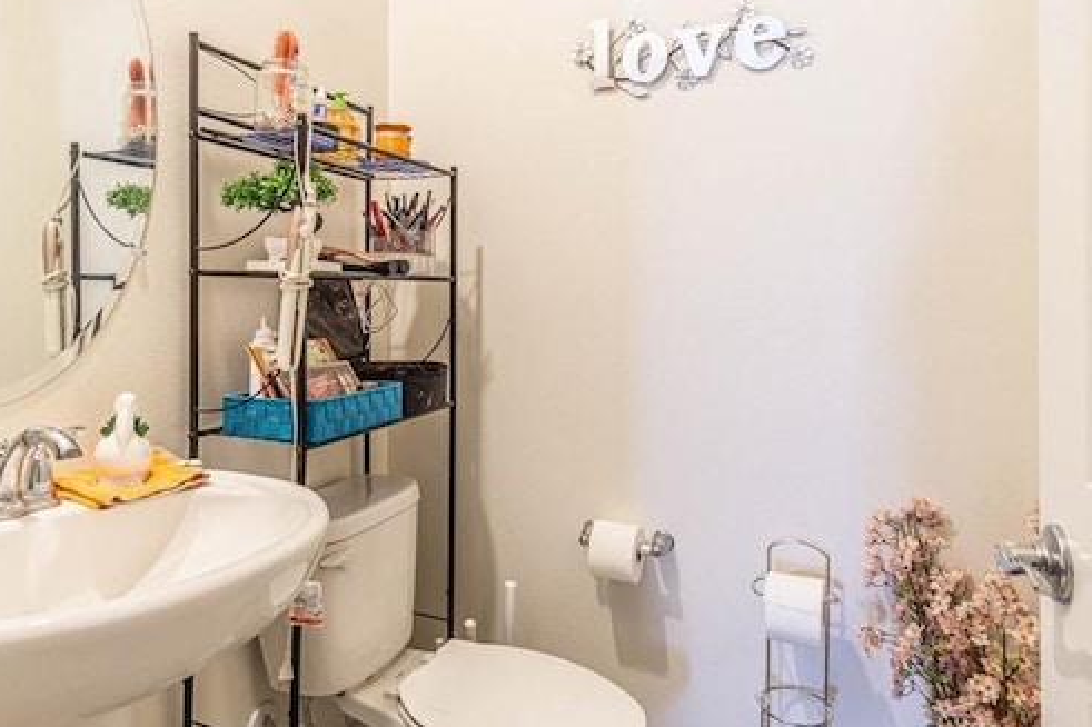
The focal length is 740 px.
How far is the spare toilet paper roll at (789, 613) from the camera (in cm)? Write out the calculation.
Edges: (794, 573), (794, 643)
Physical span ≈ 13.2 cm
Span in the image = 643 - 573 = 70 px
Distance = focal length · physical span / span in the image = 740 · 13.2 / 70 = 139.5 cm
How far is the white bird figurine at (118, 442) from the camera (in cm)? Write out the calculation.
Edges: (134, 393), (108, 479)
Physical span ≈ 12.5 cm
Span in the image = √((134 - 108)² + (479 - 393)²) = 90 px
Distance = focal length · physical span / span in the image = 740 · 12.5 / 90 = 102.8 cm
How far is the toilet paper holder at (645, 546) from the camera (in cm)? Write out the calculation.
Edges: (579, 532), (674, 548)
Physical span ≈ 20.8 cm
Span in the image = √((674 - 579)² + (548 - 532)²) = 96 px
Distance = focal length · physical span / span in the image = 740 · 20.8 / 96 = 160.3 cm
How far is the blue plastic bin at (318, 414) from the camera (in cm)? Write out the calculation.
Edges: (221, 424), (403, 409)
Physical span ≈ 31.4 cm
Span in the image = √((403 - 221)² + (424 - 409)²) = 183 px
Distance = focal length · physical span / span in the image = 740 · 31.4 / 183 = 127.0 cm
